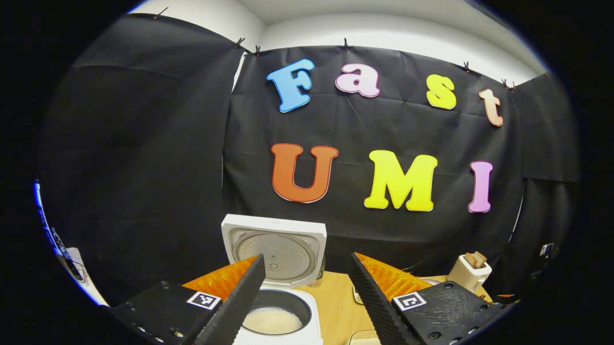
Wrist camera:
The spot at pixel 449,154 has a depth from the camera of 0.660 metres.
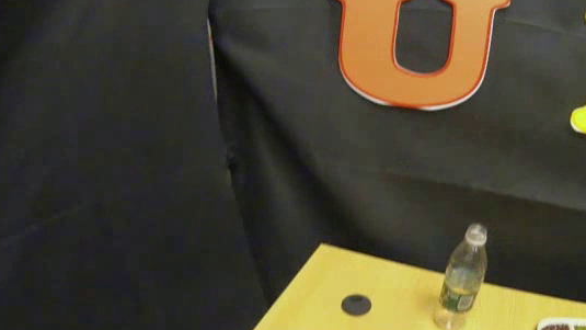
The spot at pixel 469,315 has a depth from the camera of 0.471 metres.
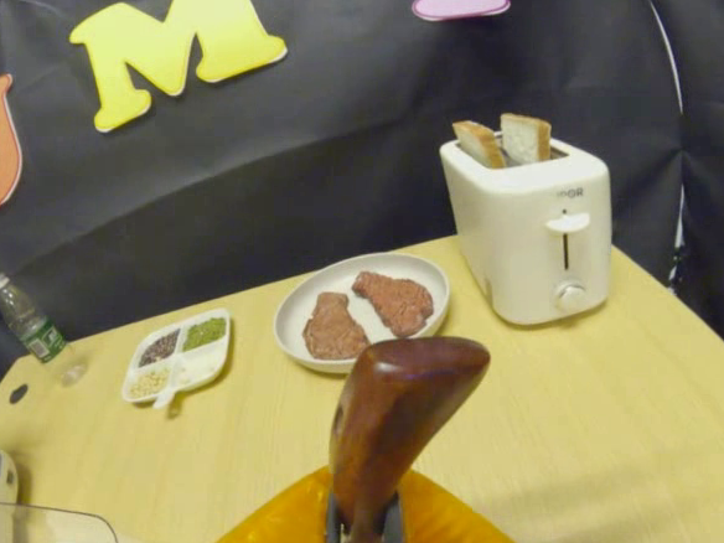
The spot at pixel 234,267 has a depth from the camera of 0.678 metres.
